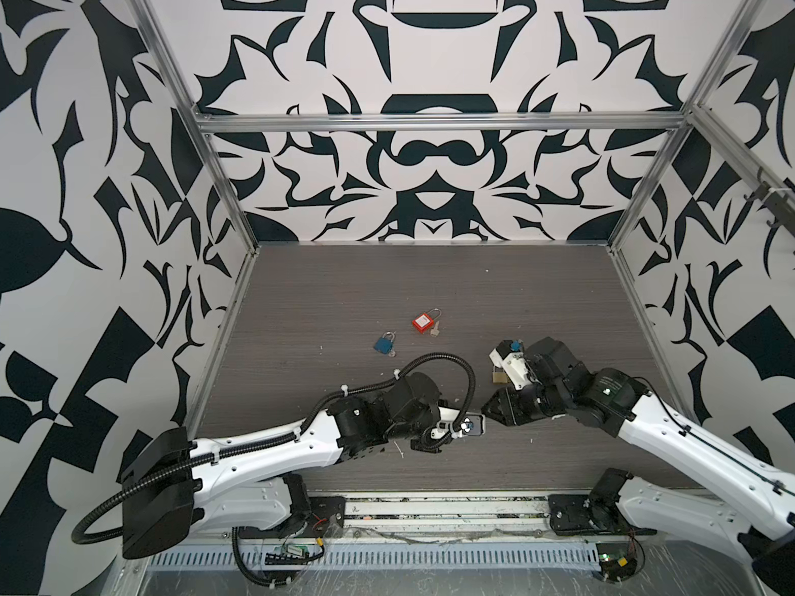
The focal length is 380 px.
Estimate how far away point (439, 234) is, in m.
1.270
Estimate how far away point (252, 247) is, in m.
1.266
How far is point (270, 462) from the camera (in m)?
0.472
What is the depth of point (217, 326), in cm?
109.3
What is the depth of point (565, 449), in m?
0.844
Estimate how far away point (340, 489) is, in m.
0.790
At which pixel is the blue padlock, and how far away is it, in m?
(384, 344), 0.998 m
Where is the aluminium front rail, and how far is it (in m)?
(367, 516), 0.763 m
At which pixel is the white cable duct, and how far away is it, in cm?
(577, 555), 72.1 cm
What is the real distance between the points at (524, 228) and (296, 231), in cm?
74.2
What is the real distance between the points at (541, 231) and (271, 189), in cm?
85.4
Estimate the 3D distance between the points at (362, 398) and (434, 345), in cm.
44.7
